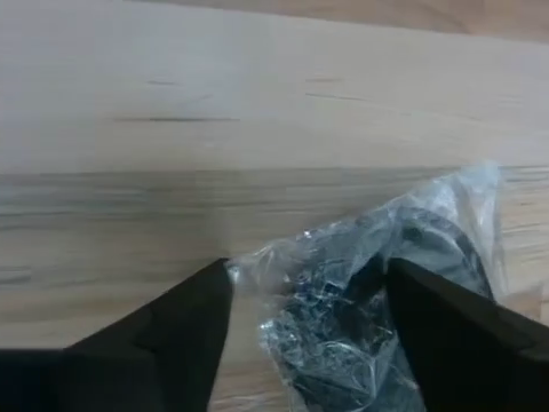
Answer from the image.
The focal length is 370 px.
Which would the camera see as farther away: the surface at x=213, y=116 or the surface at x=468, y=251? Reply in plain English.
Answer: It's the surface at x=468, y=251.
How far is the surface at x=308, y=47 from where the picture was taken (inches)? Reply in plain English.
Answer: The surface at x=308, y=47 sits about 4.1 inches away.
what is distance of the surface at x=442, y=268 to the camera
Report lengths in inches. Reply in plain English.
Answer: Somewhere near 4.6 inches.
